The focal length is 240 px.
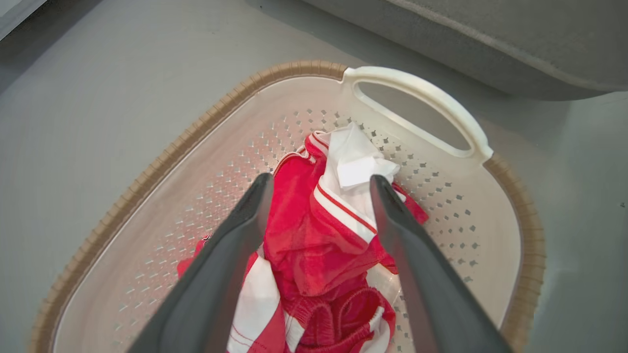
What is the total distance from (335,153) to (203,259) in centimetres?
15.1

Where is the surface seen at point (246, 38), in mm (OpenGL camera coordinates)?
(-113, 217, -398)

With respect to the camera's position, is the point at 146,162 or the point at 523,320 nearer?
the point at 523,320

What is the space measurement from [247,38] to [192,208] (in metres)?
0.32

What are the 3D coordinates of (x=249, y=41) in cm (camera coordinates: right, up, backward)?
(-10.7, 21.1, -39.5)

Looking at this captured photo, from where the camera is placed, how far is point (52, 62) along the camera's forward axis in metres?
0.40

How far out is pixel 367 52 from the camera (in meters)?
0.38

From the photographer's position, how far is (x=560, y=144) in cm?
32.5

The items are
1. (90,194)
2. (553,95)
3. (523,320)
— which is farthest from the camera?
(90,194)

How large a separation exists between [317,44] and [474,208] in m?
0.33

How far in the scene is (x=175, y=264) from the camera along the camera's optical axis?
0.687ft

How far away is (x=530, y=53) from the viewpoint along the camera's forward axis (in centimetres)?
21.7

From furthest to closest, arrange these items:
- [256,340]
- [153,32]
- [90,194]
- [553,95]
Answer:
[153,32] > [90,194] > [553,95] > [256,340]

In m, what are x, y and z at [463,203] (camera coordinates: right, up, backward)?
(0.123, -0.029, -0.194)

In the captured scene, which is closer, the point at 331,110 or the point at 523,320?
the point at 523,320

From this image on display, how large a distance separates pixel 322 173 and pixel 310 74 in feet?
0.31

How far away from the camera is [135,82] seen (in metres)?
0.38

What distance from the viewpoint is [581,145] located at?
1.062 feet

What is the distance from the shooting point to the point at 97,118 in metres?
0.36

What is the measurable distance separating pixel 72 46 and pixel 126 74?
0.496 feet

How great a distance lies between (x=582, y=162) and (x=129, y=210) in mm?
525

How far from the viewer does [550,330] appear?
0.847ft
